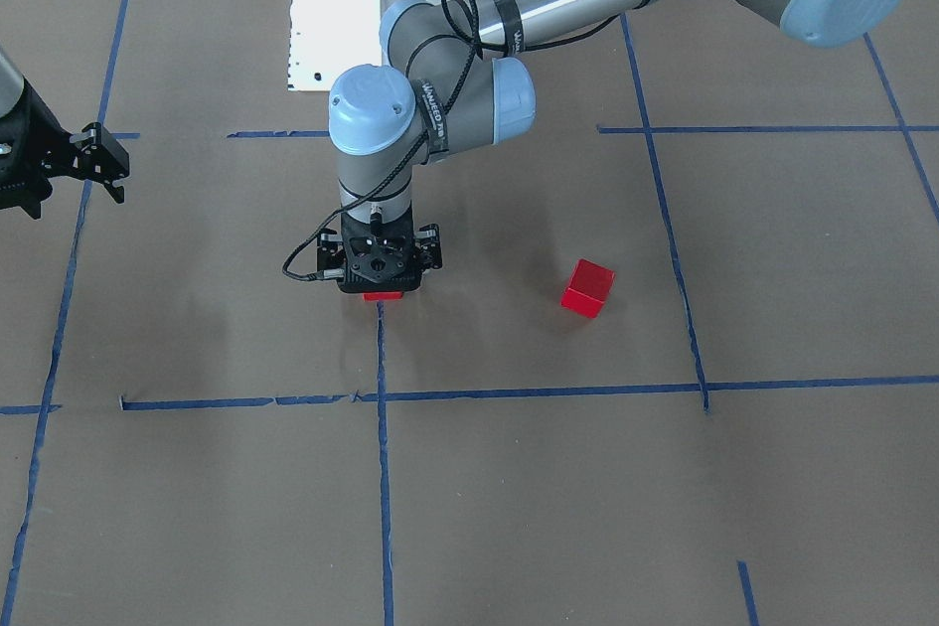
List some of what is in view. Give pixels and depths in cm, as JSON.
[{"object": "red block tilted", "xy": [586, 293], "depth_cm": 84.9}]
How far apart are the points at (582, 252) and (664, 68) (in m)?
0.369
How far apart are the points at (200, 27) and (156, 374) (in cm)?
57.0
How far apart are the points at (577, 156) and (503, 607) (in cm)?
62.2
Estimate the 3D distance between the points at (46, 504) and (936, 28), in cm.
148.8
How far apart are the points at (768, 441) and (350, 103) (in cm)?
63.7
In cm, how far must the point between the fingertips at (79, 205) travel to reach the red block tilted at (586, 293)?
59.4
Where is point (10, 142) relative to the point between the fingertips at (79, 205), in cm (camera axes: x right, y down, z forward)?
2.5, -2.7, -16.6
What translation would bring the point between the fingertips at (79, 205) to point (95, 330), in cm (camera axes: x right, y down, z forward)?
-3.0, 14.0, 9.7
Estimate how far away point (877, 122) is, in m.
1.055
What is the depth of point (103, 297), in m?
0.877
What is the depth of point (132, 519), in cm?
76.7
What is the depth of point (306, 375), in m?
0.846
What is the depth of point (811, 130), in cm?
103.3
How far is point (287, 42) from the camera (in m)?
1.058
